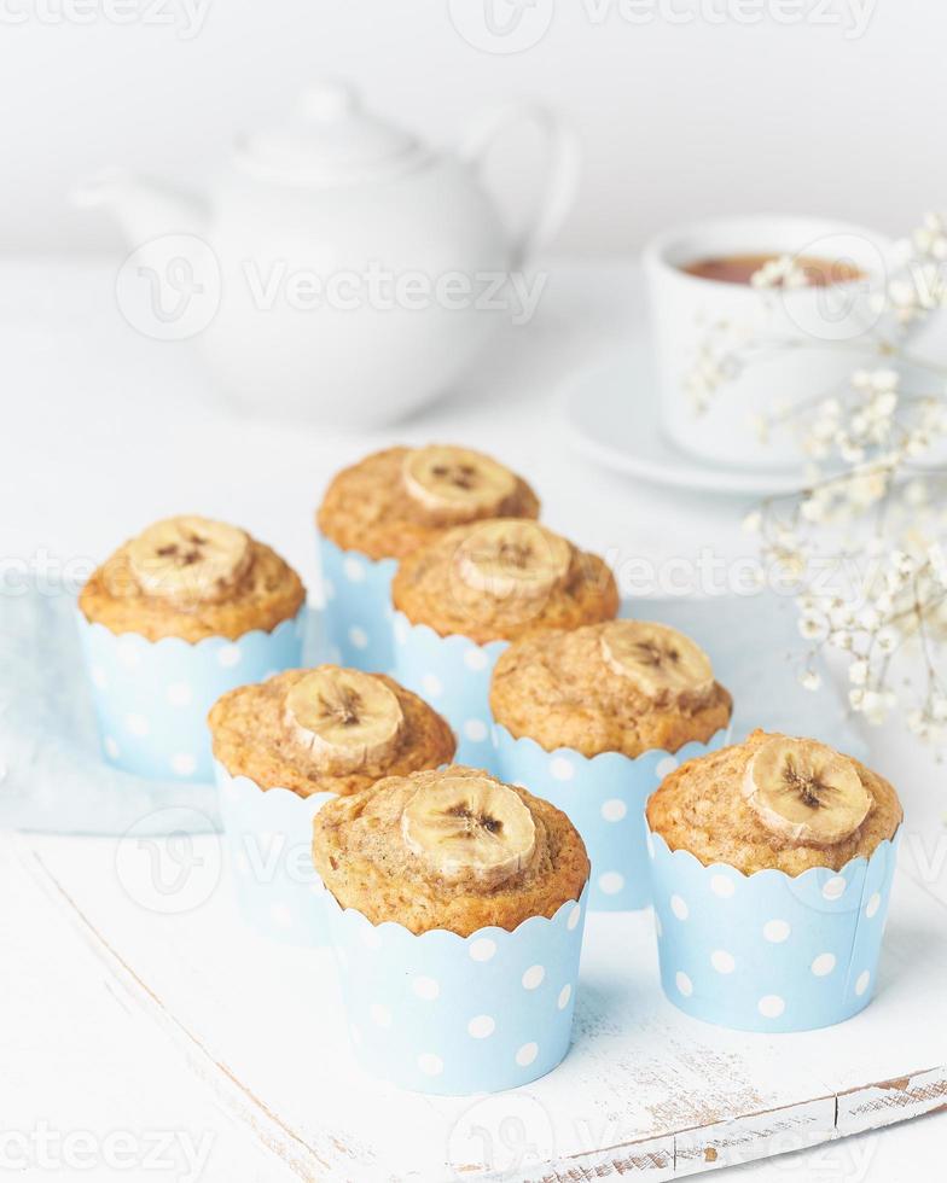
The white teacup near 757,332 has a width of 88 mm.
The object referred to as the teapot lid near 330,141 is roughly 69 mm long.
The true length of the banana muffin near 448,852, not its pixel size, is 74 mm.
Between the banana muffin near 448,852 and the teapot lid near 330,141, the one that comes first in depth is the banana muffin.
